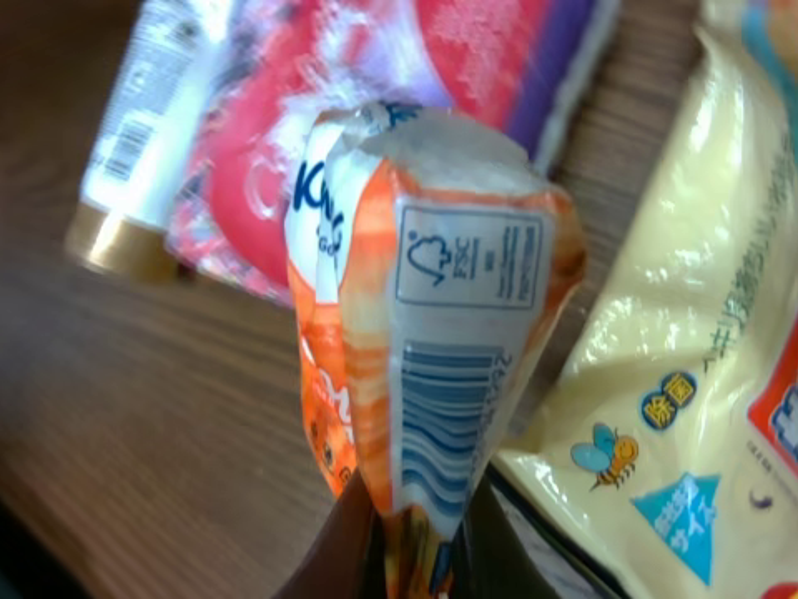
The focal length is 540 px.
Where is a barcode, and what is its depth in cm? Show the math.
Position in the image: (135, 132)
Edges: (113, 176), (140, 122)
Size in pixels = sqrt((140 - 113)^2 + (176 - 122)^2) = 60 px
True size ≈ 2.6 cm
Distance = focal length * true size / size in pixels = 540 * 2.6 / 60 = 23.4 cm
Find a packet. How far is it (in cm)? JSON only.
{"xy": [434, 232], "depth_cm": 6.1}
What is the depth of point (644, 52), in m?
0.186
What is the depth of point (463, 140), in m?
0.077
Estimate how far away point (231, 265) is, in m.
0.191
